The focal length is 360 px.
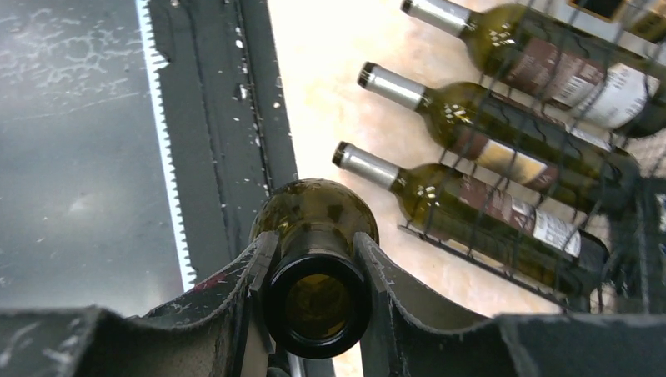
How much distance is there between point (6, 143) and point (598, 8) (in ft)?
2.355

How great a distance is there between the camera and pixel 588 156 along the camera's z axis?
354 mm

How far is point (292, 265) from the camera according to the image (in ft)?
0.346

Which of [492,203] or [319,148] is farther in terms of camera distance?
[319,148]

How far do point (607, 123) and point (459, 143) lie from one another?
0.154 meters

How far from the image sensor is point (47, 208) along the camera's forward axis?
460 millimetres

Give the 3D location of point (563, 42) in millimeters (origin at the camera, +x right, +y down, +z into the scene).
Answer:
(225, -142, 353)

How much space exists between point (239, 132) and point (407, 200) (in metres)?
0.225

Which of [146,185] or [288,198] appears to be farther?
[146,185]

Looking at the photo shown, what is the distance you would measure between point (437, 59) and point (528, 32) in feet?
0.350

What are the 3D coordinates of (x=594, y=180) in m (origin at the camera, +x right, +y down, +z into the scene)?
(0.259, -0.008, 0.358)

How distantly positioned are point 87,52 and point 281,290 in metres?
0.527

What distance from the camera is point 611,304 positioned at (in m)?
0.412

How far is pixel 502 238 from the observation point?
0.353 m

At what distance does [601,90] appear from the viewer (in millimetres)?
351

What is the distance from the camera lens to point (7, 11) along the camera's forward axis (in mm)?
469

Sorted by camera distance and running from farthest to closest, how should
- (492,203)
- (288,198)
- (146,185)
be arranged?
1. (146,185)
2. (492,203)
3. (288,198)

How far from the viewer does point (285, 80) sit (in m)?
0.453

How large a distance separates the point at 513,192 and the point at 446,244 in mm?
126

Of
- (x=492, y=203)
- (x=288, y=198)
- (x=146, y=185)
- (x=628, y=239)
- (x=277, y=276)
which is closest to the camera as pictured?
(x=277, y=276)

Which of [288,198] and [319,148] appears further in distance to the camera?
[319,148]

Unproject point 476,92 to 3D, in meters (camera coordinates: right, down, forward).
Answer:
(0.145, -0.097, 0.367)

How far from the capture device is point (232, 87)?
1.490 feet
